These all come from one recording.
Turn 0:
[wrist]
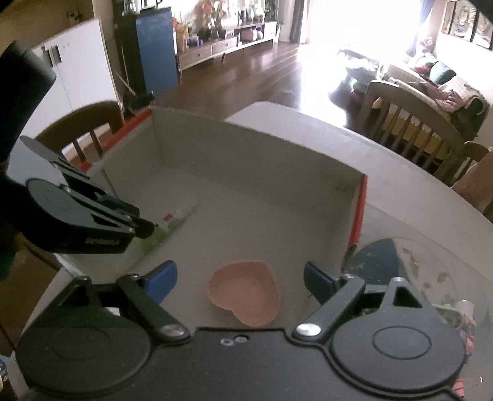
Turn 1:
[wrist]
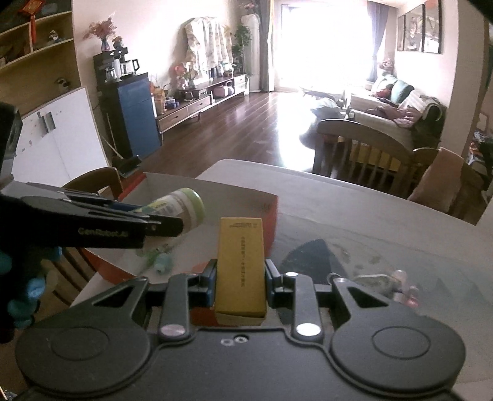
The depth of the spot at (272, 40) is 3.75 meters.
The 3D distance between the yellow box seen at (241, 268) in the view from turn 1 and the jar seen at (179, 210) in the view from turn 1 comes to 0.12 meters.
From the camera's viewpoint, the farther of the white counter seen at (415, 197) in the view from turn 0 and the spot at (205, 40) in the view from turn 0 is the spot at (205, 40) in the view from turn 0.
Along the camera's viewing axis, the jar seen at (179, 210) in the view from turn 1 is 0.22 meters out.
